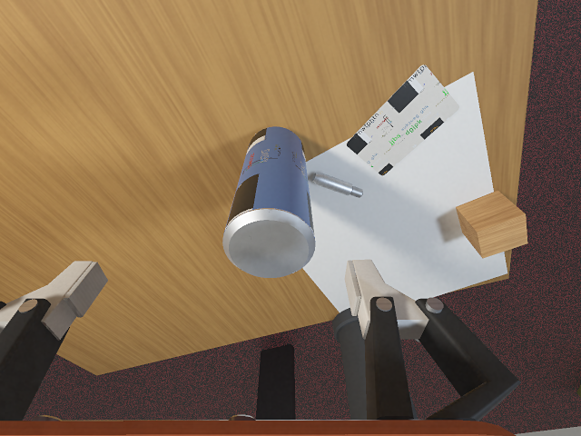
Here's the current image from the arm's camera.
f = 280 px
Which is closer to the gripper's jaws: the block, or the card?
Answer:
The card
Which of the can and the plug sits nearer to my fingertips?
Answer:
The can
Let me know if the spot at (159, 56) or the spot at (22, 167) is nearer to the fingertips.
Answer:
The spot at (159, 56)
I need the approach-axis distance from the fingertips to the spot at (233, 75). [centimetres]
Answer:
17.4 cm
